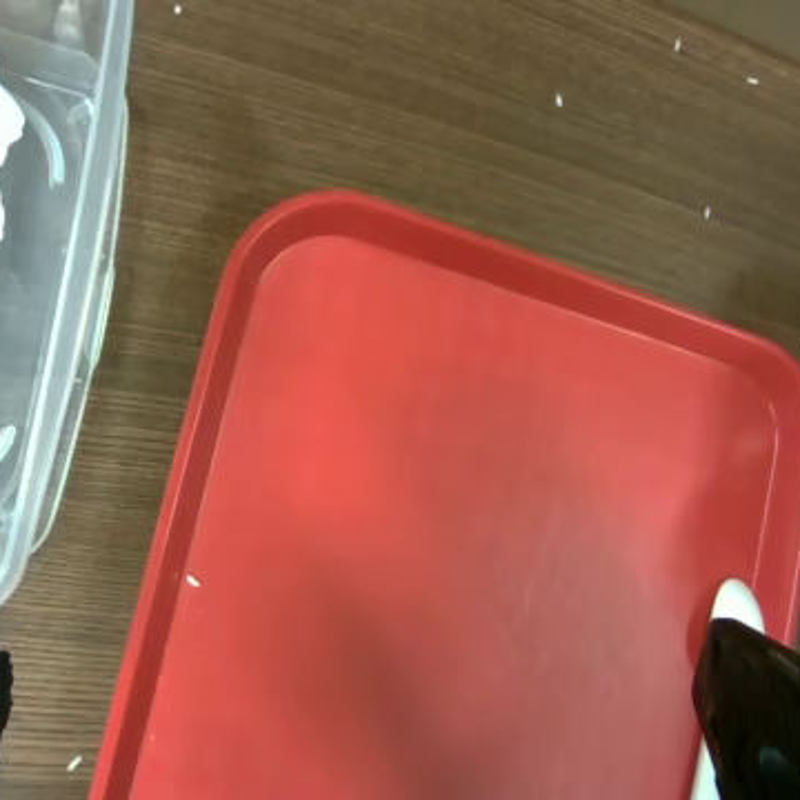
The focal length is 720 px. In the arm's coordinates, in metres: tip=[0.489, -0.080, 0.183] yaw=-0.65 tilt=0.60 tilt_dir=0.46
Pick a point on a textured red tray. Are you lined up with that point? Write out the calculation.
Textured red tray: pixel (501, 452)
Spot straight below the gripper: (205, 523)
Error right in the picture ≈ 0.126 m
Error up in the picture ≈ 0.029 m
Picture right, in the arm's axes = (cos(yaw), sin(yaw)) = (cos(-0.65), sin(-0.65)) = (0.796, -0.605)
Picture up, in the arm's axes = (-sin(yaw), cos(yaw)) = (0.605, 0.796)
Move = error right × picture right + error up × picture up = 0.126 × (0.796, -0.605) + 0.029 × (0.605, 0.796) = (0.118, -0.053) m
Target = tip + move = (0.489, -0.080) + (0.118, -0.053) = (0.607, -0.133) m
Distance to move = √(0.118² + (-0.053)²) = 0.129 m
Lined up (within 0.02 m)? 0.129 ≥ 0.02, so no
